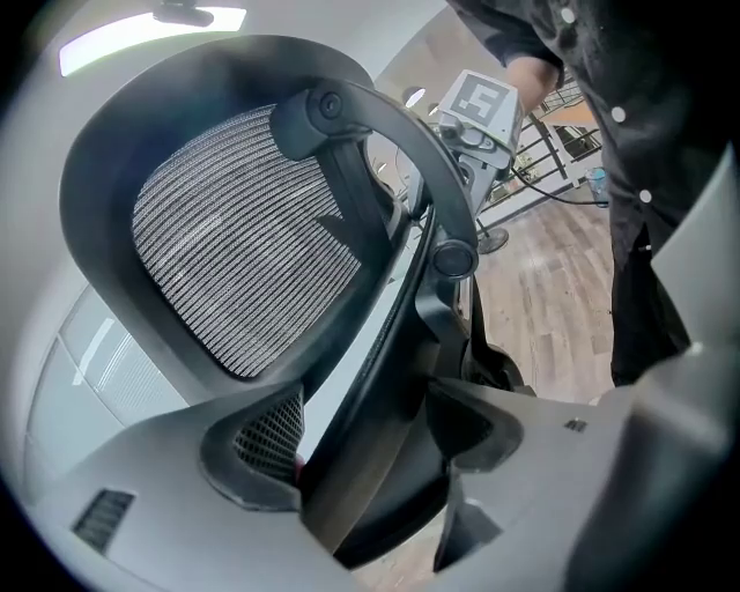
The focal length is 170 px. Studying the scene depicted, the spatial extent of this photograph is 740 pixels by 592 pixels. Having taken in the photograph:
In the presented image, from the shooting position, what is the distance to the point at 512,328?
2.894 ft

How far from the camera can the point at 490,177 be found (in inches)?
7.08

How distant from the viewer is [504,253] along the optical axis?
1.277m

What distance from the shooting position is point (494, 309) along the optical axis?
1068mm

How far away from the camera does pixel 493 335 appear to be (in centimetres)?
96.0

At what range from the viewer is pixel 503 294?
3.516 ft

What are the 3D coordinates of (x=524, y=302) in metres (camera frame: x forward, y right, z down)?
(0.900, 0.989, 0.041)

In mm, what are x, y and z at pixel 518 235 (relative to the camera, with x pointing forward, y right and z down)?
(1256, 1356, -553)

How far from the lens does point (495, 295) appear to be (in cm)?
112.5

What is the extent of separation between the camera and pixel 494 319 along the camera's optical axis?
102.2 centimetres

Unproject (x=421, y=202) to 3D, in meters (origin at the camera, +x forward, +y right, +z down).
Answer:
(0.229, 0.075, -0.134)

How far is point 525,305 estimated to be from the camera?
0.880 metres
